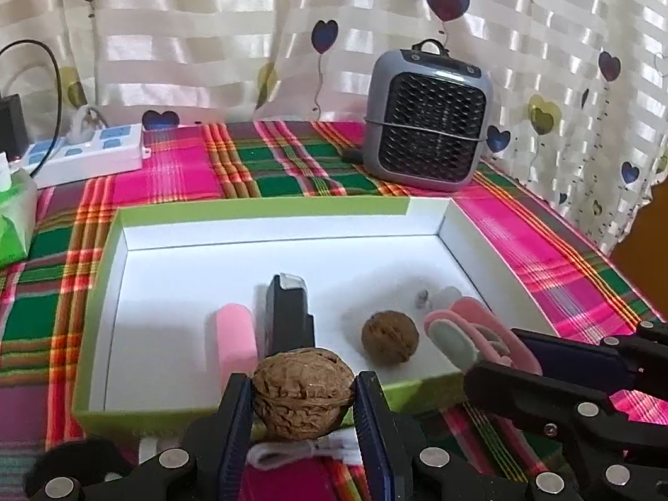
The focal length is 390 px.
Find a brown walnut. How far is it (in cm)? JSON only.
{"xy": [304, 399], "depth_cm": 10.9}
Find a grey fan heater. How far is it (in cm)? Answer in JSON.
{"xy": [425, 130], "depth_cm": 32.1}
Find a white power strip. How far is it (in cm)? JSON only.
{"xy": [85, 158], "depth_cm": 32.0}
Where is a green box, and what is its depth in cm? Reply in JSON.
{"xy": [264, 208], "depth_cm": 25.2}
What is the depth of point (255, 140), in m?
0.43
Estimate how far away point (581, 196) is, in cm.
74.2
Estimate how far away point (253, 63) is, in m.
0.41
